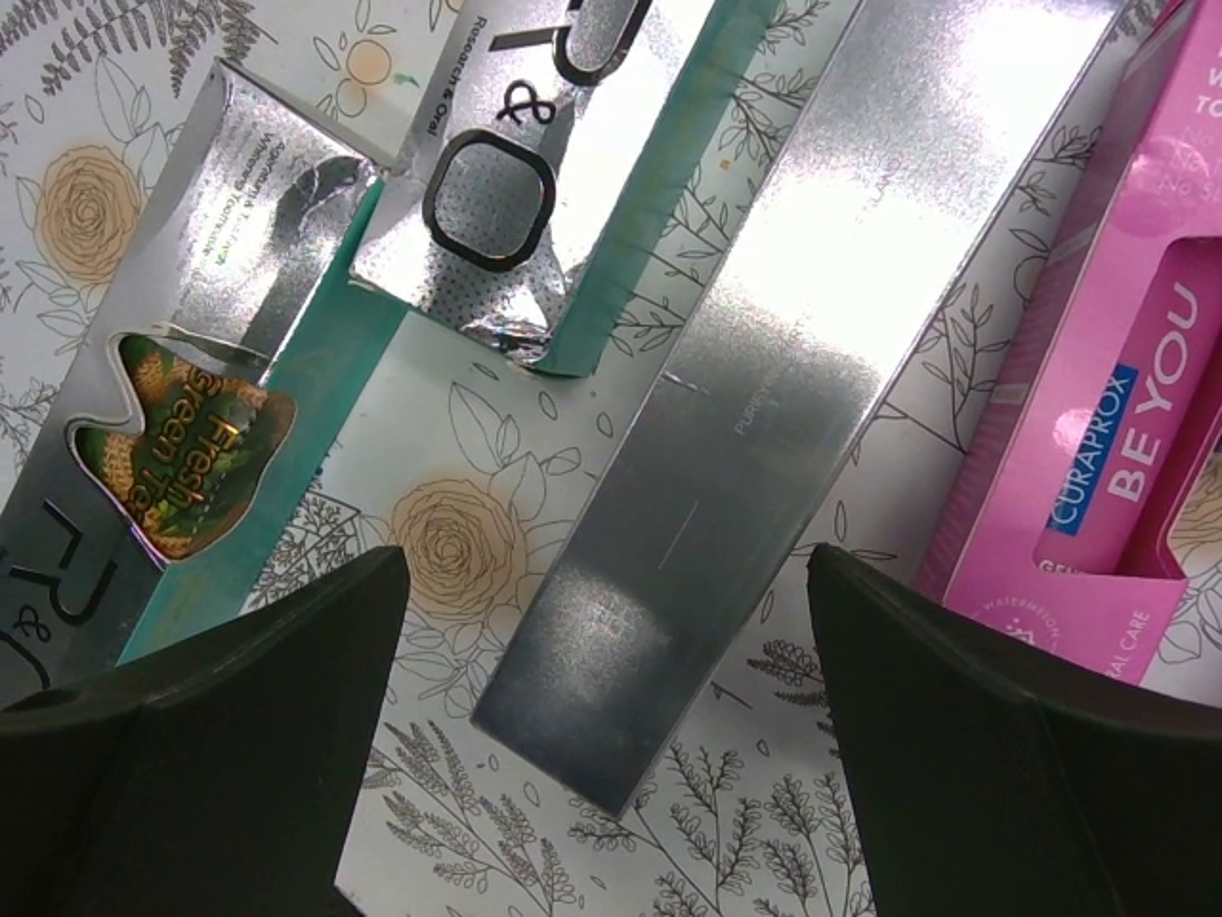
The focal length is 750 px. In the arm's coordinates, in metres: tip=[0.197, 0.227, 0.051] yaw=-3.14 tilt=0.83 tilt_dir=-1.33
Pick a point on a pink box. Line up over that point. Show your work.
Pink box: at (1075, 482)
Going straight down, the gripper lands at: (604, 563)
Error right in the picture: about 0.086 m
Error up in the picture: about 0.018 m
Picture right, in the arm's axes = (cos(yaw), sin(yaw)) = (cos(-3.14), sin(-3.14)) = (-1.000, -0.002)
Picture up, in the arm's axes = (-sin(yaw), cos(yaw)) = (0.002, -1.000)
Move = error right * picture right + error up * picture up = 0.086 * (-1.000, -0.002) + 0.018 * (0.002, -1.000) = (-0.086, -0.018) m
New position = tip + move = (0.197, 0.227) + (-0.086, -0.018) = (0.111, 0.209) m
Length of the move = sqrt((-0.086)^2 + (-0.018)^2) = 0.088 m
Already lined up (within 0.02 m)? 0.088 >= 0.02, so no
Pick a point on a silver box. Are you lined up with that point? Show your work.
Silver box: at (930, 109)
Going straight down, the gripper lands at: (604, 563)
Error right in the picture: about 0.057 m
Error up in the picture: about 0.080 m
Picture right, in the arm's axes = (cos(yaw), sin(yaw)) = (cos(-3.14), sin(-3.14)) = (-1.000, -0.002)
Picture up, in the arm's axes = (-sin(yaw), cos(yaw)) = (0.002, -1.000)
Move = error right * picture right + error up * picture up = 0.057 * (-1.000, -0.002) + 0.080 * (0.002, -1.000) = (-0.057, -0.080) m
New position = tip + move = (0.197, 0.227) + (-0.057, -0.080) = (0.140, 0.147) m
Length of the move = sqrt((-0.057)^2 + (-0.080)^2) = 0.098 m
Lined up (within 0.02 m)? 0.098 >= 0.02, so no
